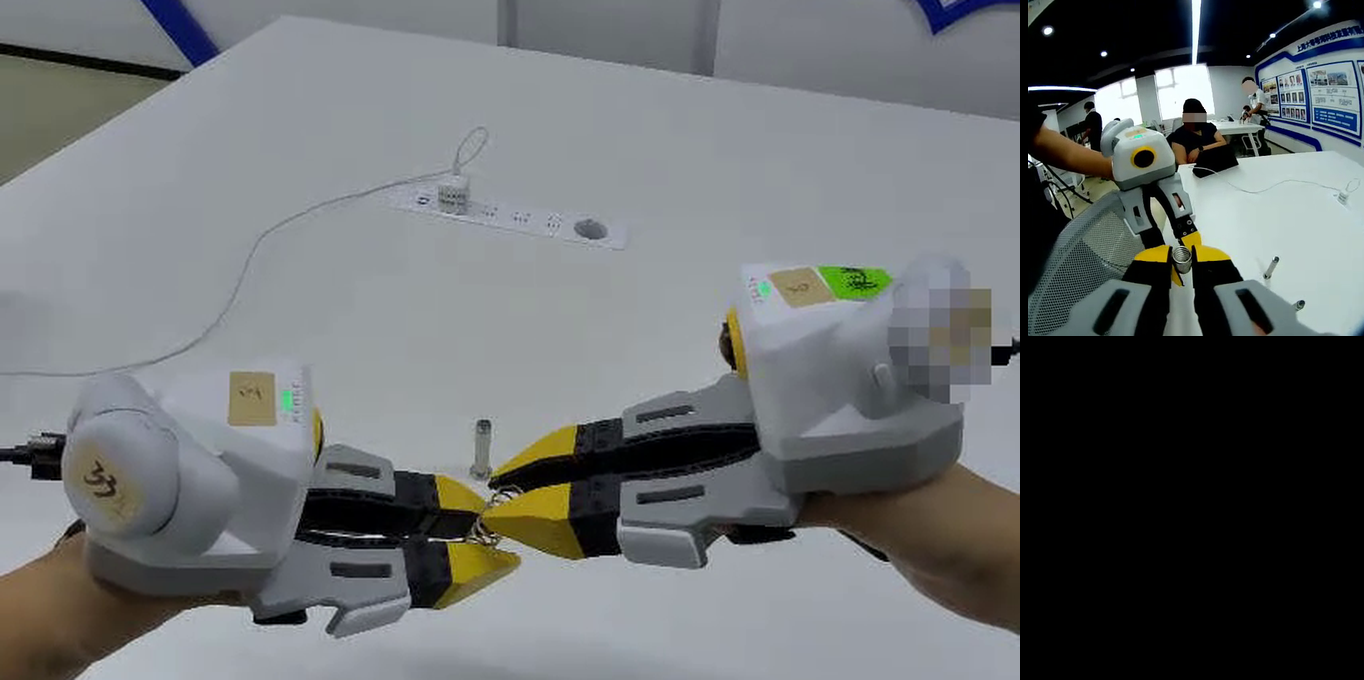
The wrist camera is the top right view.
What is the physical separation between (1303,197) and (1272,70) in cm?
392.3

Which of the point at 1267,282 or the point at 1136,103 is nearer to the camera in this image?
the point at 1267,282

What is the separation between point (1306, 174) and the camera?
540 mm

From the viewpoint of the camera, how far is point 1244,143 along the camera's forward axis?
2.31 metres

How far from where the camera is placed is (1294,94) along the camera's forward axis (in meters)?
2.39

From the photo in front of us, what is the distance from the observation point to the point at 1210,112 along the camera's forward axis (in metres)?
4.40

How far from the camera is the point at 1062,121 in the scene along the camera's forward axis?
417.6 centimetres

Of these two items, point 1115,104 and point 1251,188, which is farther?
point 1115,104

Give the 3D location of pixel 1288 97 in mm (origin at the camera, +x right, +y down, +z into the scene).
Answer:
(2097, -1594, 2670)

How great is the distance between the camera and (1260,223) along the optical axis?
1.107ft

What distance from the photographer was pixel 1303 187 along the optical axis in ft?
1.48

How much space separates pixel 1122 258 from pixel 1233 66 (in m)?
5.16

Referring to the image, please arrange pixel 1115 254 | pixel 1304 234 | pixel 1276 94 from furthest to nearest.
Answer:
pixel 1276 94 → pixel 1304 234 → pixel 1115 254

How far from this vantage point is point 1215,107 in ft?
14.26

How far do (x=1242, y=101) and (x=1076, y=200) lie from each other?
494.7 centimetres

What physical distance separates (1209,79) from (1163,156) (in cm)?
476.2

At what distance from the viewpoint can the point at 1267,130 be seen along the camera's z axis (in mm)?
4153

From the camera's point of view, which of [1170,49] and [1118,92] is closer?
[1170,49]

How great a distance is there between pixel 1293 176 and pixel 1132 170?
0.61 metres

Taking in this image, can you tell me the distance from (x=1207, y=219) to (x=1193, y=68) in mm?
4774

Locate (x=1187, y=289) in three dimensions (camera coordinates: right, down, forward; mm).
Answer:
(-9, 211, 201)

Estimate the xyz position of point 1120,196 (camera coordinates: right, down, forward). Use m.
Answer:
(-0.093, 0.034, 0.166)

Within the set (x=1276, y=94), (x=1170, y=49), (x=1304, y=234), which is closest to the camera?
(x=1304, y=234)
